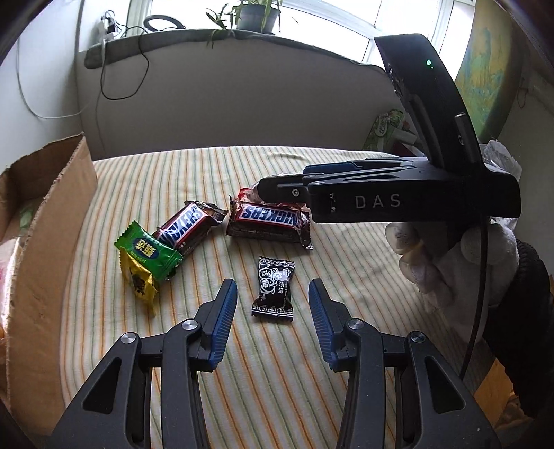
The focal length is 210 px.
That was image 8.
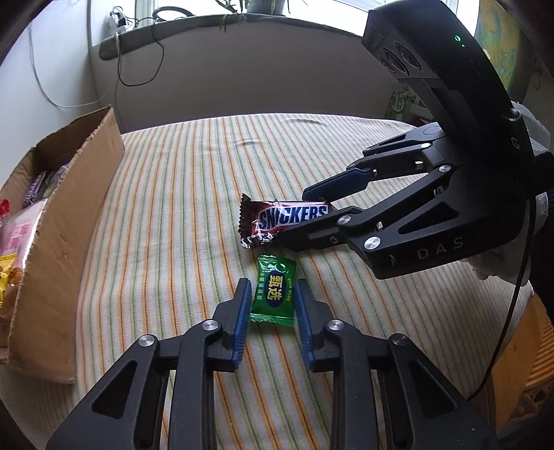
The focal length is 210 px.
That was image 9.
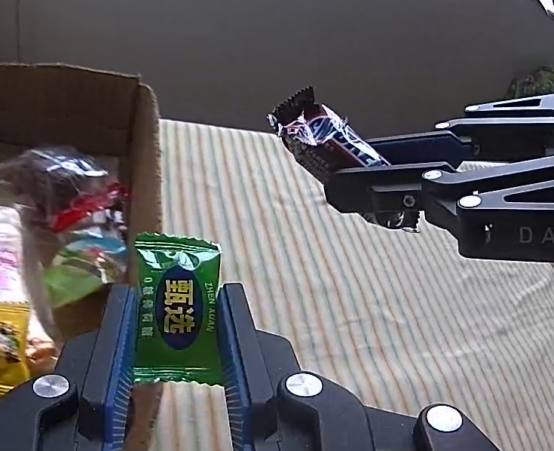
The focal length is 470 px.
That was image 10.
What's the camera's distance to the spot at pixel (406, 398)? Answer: about 10.0 inches
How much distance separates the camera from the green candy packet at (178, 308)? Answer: about 4.7 inches
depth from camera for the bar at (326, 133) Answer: about 7.7 inches
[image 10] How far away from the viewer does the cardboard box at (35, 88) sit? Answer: about 10.8 inches
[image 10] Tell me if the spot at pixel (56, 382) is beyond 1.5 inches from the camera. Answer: yes
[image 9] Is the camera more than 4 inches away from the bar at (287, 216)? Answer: yes
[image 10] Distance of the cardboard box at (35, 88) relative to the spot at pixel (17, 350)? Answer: about 8.2 inches
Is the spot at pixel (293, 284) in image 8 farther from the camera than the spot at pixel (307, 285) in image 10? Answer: no
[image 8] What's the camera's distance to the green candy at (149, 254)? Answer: about 5.0 inches
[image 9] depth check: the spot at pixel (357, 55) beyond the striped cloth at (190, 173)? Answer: yes
